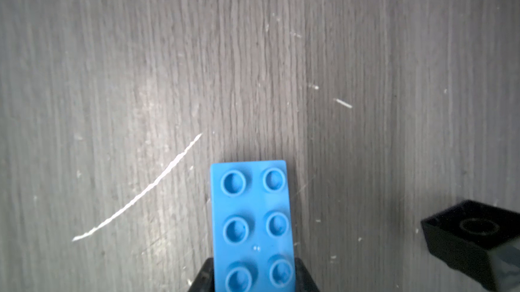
Must the end effector translate rightward to align with the black brick @ (489, 246)?
Yes.
Q: Based on the wrist camera image, which vertical direction must the end effector shift to point directly at the black brick @ (489, 246)?
Up.
What's the left-right, up-down, front-back correction to get the jaws on the blue eight-stud lego brick @ (251, 209)? Give it in cm.
Left 0.3cm, up 3.5cm and back 0.1cm.
